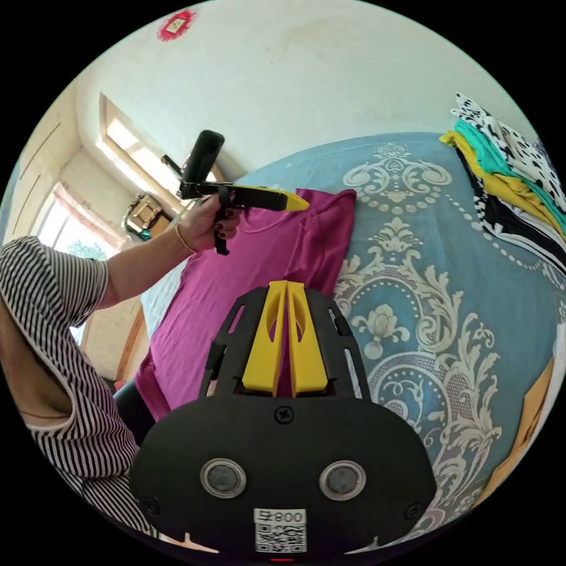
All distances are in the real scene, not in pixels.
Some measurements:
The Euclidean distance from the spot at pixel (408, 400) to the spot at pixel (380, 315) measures 9.0 cm.
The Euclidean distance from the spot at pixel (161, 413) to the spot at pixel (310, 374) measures 40.4 cm.
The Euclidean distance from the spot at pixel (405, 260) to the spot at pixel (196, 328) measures 38.4 cm.
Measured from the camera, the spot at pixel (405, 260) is 16.4 cm away.
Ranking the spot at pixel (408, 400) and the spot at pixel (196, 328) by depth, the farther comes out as the spot at pixel (196, 328).
